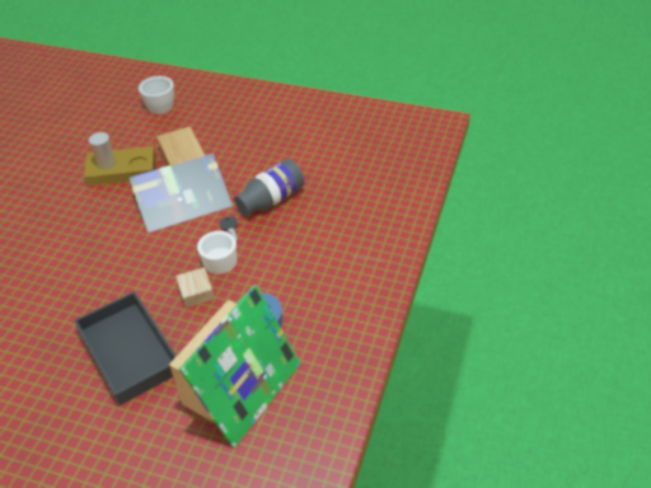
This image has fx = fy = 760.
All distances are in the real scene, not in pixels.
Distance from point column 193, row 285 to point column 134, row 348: 4.1 inches
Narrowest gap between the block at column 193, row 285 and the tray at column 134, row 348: 1.7 inches
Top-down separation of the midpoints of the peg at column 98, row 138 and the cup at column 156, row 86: 6.6 inches
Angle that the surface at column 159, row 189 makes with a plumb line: 62 deg
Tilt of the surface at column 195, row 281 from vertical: 90 deg
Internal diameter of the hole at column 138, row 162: 1.0 inches
